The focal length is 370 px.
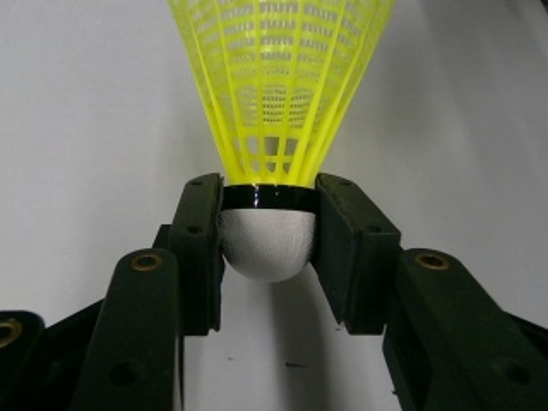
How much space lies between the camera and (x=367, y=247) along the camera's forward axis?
73 millimetres

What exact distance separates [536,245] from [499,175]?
0.088ft

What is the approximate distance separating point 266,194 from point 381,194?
0.228 feet

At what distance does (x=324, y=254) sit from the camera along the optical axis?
90 mm

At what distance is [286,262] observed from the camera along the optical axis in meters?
0.086

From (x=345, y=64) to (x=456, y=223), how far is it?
0.076 m

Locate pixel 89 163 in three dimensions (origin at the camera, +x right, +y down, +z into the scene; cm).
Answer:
(-7.7, -1.8, 15.0)

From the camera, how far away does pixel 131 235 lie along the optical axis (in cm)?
13.5

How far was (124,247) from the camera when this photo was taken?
13.3cm

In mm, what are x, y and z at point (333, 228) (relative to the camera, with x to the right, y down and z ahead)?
(13, 5, 84)

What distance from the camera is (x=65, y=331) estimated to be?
0.065 meters

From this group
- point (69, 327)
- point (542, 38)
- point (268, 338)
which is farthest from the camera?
point (542, 38)

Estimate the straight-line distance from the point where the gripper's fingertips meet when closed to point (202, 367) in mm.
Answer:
54

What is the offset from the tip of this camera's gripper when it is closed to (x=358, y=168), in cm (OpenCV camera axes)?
(3.1, -1.6, 3.0)

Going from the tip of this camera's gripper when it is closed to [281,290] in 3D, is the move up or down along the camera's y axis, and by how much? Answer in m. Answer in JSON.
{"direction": "down", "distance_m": 0.026}

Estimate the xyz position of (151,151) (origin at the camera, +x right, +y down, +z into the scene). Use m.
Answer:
(-0.051, -0.022, 0.151)

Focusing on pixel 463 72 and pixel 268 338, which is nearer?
pixel 268 338

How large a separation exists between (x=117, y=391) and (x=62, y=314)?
0.319 ft

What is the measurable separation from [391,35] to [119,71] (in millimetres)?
126

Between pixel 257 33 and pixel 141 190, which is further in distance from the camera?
pixel 141 190

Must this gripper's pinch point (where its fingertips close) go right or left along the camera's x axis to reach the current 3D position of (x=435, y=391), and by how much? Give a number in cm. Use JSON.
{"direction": "right", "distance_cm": 2.4}

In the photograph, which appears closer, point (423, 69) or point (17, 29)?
point (423, 69)

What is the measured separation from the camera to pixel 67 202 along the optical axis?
5.61 inches

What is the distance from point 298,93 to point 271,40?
12 mm

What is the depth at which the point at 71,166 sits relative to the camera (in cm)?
14.9

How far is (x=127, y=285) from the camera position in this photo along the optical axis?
0.064 meters

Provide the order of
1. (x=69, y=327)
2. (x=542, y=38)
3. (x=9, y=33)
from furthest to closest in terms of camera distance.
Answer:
1. (x=9, y=33)
2. (x=542, y=38)
3. (x=69, y=327)
